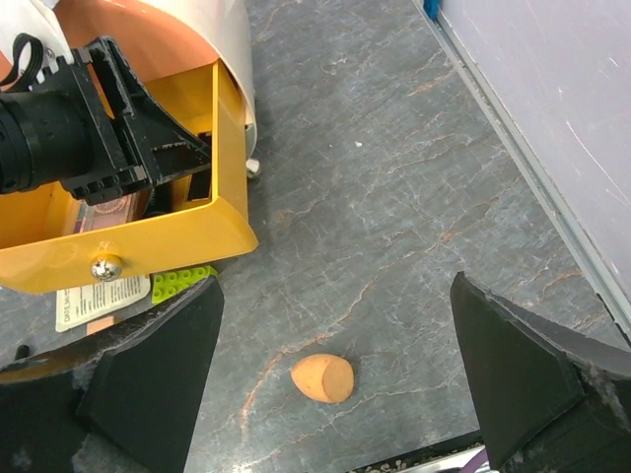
The spot at pixel (x=95, y=242) has a depth from the camera of 32.2 centimetres.
Of the spot at pixel (x=199, y=243) and the spot at pixel (x=339, y=147), the camera is closer to the spot at pixel (x=199, y=243).
The camera's distance to the spot at pixel (x=53, y=133) is greater than its distance to the spot at pixel (x=544, y=343) by 17.7 centimetres.
The spot at pixel (x=351, y=346) has a depth from the camera of 39.6 centimetres.
In camera coordinates, the spot at pixel (x=165, y=30) has a depth of 33.2 centimetres.
Going straight from the spot at pixel (x=544, y=343) to the spot at pixel (x=351, y=346) covers 32.4 centimetres.
The spot at pixel (x=95, y=242) and the spot at pixel (x=339, y=147) sit about 29.0 centimetres from each other.
